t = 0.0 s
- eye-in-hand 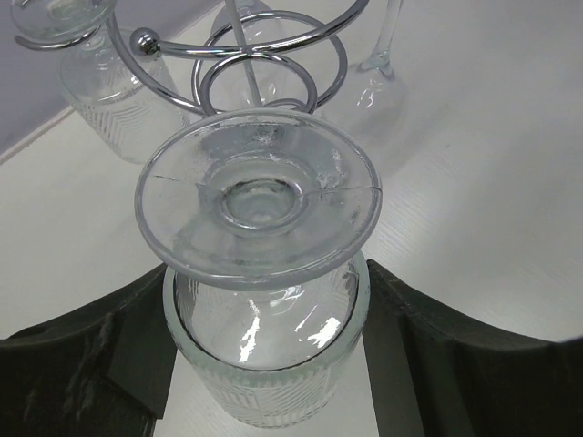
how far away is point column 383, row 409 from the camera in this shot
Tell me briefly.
About 0.107 m.
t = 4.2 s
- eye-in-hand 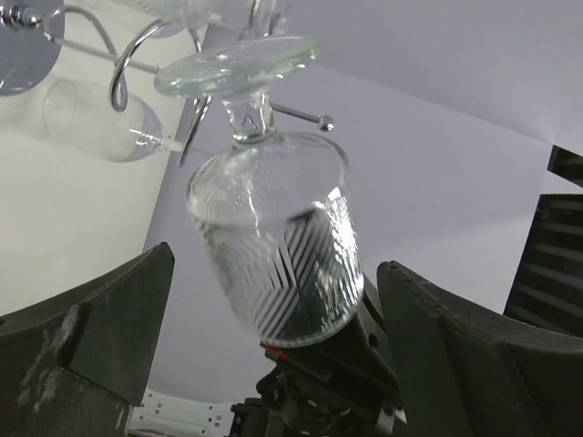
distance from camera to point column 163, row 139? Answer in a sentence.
It's 0.387 m away.
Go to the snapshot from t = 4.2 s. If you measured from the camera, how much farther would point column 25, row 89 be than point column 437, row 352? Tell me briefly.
by 0.252 m
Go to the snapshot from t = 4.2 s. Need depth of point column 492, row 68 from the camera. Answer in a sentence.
I'd say 0.642 m.
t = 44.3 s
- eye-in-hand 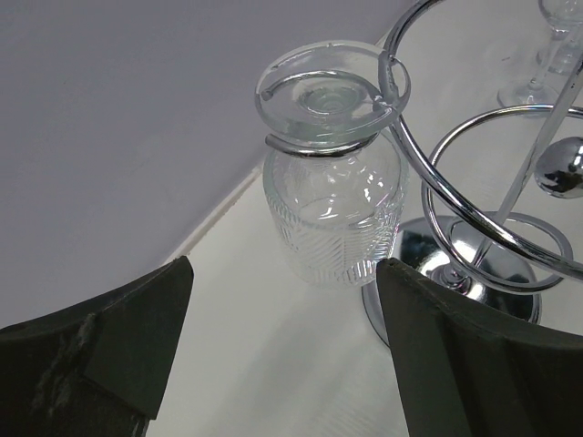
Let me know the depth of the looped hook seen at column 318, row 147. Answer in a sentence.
I'd estimate 0.116 m.
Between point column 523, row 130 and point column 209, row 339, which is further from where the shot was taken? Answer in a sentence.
Point column 523, row 130 is the farther one.
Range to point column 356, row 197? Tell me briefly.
Close to 0.150 m.
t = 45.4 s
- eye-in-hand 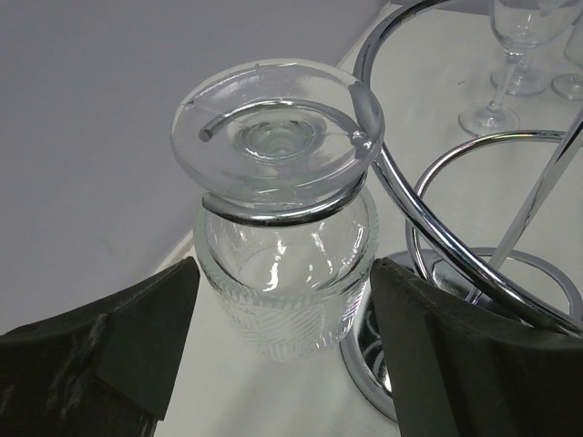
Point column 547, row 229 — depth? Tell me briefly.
Estimated at 0.336 m.
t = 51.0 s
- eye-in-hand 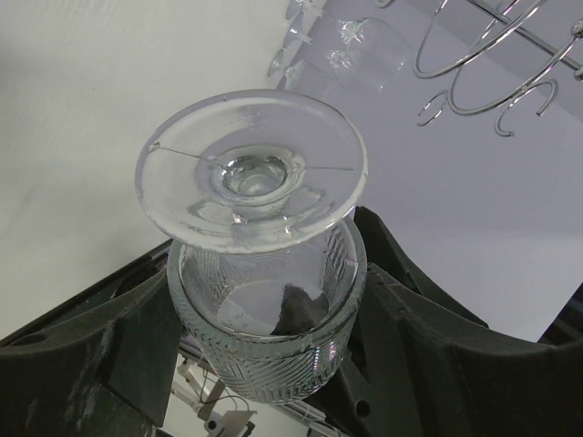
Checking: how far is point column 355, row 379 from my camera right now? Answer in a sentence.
It's 0.197 m away.
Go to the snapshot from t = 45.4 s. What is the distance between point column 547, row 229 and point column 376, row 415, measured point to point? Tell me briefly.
Around 0.239 m, point to point.
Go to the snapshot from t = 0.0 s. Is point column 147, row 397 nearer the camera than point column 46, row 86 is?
yes
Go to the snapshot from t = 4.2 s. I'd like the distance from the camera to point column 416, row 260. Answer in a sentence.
It's roughly 0.908 m from the lens.
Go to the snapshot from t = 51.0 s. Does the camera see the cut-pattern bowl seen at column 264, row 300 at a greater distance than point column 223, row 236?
yes
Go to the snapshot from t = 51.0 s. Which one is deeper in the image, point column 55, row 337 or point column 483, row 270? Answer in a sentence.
That would be point column 483, row 270.
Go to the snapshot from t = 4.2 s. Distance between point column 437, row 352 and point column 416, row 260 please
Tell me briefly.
Straight line: 0.865 m.
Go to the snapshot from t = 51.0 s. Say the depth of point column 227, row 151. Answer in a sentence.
The depth is 0.111 m.
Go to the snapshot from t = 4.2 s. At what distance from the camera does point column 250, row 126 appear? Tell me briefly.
Roughly 0.131 m.
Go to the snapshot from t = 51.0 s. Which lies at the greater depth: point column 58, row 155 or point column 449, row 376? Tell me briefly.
Farther: point column 58, row 155
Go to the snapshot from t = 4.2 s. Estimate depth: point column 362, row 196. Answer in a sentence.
The camera is 0.897 m from point column 362, row 196.
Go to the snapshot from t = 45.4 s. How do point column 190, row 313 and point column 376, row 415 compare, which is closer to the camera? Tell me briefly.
Looks like point column 190, row 313.
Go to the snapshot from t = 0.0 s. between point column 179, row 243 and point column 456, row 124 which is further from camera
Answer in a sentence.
Point column 456, row 124 is farther.
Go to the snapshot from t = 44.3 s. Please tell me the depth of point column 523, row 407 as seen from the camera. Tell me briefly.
Maybe 0.061 m.
